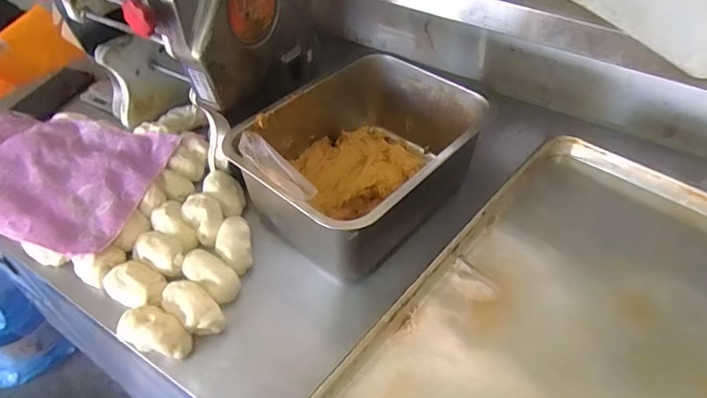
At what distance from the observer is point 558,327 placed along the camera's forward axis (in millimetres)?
539

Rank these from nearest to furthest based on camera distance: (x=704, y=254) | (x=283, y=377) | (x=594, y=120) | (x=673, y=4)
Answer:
(x=673, y=4) → (x=704, y=254) → (x=283, y=377) → (x=594, y=120)

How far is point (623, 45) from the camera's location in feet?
1.855

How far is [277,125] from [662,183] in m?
0.543

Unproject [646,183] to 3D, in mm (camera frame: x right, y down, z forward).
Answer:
(404, -21, 666)

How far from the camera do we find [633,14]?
0.513 metres

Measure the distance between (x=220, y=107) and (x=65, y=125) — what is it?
393 millimetres

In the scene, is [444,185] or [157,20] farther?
[444,185]

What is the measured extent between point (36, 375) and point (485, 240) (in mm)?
1399

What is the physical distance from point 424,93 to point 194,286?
46.3cm

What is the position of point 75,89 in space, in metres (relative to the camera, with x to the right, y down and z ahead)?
(-0.604, -0.239, 1.052)

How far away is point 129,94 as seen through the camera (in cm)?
85.9

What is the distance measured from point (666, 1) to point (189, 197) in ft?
2.154

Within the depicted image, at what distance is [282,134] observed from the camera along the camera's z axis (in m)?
0.742

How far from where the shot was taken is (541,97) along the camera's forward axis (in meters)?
0.985

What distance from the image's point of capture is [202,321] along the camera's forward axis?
0.603 meters

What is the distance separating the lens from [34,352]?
135.1cm

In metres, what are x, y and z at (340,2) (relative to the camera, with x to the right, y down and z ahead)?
(-0.030, -0.457, 1.124)

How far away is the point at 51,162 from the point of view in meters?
0.815

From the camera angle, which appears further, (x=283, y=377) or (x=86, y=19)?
(x=86, y=19)

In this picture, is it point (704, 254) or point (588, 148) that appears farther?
point (588, 148)

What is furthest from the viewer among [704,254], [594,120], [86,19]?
[594,120]

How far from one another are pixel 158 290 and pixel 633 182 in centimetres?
66.8
